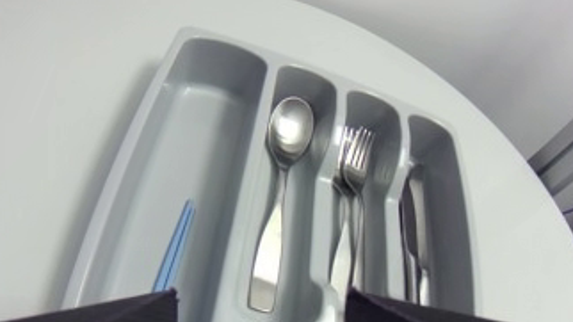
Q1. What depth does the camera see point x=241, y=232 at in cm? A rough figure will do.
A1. roughly 24 centimeters

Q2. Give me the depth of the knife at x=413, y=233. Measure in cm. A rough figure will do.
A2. roughly 35 centimeters

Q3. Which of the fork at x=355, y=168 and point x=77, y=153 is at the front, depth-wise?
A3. point x=77, y=153

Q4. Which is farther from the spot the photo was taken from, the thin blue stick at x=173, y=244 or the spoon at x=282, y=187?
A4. the spoon

